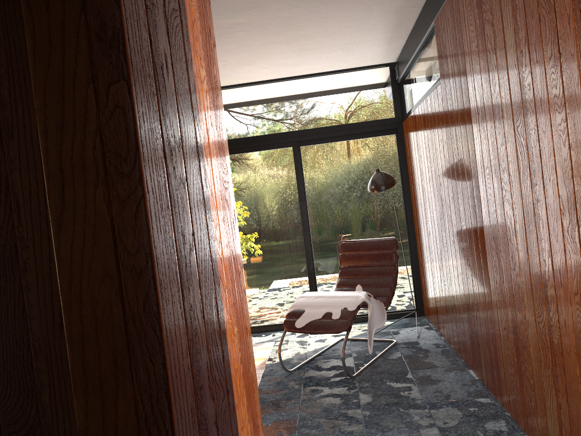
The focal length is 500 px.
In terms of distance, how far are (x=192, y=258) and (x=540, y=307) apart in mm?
1743

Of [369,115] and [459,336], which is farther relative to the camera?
[369,115]

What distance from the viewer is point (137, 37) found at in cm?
80

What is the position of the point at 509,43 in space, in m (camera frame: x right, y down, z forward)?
(0.93, -0.74, 2.13)

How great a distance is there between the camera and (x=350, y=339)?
4.55 metres

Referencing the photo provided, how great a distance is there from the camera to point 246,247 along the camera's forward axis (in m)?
5.23

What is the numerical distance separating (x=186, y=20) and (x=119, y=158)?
1.74ft

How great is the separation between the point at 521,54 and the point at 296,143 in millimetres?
3242

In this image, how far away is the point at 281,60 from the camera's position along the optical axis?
452 centimetres

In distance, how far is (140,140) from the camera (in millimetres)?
757

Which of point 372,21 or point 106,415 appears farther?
point 372,21

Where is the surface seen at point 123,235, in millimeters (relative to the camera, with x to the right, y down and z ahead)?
(-250, 26, 753)

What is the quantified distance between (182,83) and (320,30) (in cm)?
309

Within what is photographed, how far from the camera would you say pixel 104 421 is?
2.51 ft

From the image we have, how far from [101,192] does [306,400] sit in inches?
112

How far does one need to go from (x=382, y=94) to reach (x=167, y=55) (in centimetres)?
439

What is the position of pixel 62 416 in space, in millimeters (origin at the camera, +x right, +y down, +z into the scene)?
(-633, 549, 1394)

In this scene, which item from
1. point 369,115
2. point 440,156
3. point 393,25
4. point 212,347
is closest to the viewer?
point 212,347

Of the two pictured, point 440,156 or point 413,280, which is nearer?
point 440,156

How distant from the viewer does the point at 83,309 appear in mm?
761

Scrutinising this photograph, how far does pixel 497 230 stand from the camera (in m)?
2.58

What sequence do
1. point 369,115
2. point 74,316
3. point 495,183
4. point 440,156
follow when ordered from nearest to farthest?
point 74,316
point 495,183
point 440,156
point 369,115

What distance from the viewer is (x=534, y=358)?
2.28 meters
